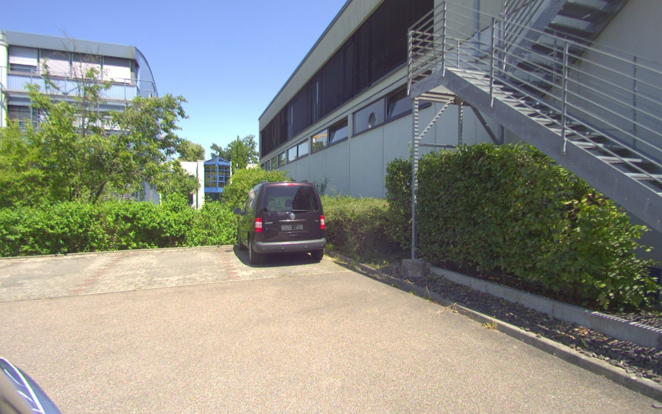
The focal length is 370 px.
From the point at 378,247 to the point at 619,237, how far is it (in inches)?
187

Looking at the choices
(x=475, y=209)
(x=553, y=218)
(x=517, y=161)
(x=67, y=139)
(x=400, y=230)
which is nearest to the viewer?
(x=553, y=218)

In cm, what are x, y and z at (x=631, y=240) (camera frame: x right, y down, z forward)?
(283, 30, 356)

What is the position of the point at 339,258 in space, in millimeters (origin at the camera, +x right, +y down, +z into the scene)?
(204, 1180, 8800)

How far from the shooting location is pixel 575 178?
3998 mm

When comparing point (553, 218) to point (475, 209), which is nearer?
point (553, 218)

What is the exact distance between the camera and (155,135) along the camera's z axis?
15.0 metres

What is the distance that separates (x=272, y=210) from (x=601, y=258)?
5679 mm

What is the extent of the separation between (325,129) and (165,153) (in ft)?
24.2

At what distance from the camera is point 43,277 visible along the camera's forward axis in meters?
7.38

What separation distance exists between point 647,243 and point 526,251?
110 centimetres

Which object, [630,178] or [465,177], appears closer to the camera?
[630,178]

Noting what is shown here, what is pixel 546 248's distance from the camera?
425 centimetres

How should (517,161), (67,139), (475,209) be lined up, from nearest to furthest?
(517,161)
(475,209)
(67,139)

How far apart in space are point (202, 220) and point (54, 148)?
5.21 meters

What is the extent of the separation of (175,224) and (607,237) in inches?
410

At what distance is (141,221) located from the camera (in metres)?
10.6

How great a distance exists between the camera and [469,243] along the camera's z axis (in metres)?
5.33

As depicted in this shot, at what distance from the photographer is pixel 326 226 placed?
324 inches

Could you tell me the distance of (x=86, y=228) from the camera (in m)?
10.2

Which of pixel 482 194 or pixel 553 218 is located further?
pixel 482 194

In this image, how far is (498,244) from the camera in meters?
4.88

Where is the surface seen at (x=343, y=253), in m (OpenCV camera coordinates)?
(0.30, 1.11, 9.16)
